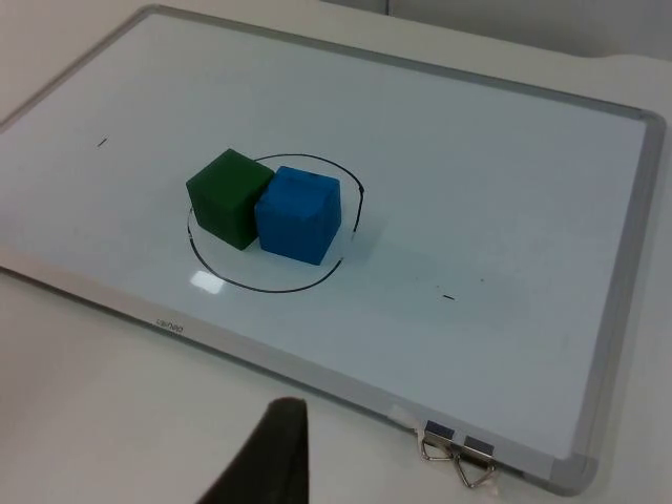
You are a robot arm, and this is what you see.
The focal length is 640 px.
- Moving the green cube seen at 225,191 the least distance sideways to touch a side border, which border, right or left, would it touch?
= left
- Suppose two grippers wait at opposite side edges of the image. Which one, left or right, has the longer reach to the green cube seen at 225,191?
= right
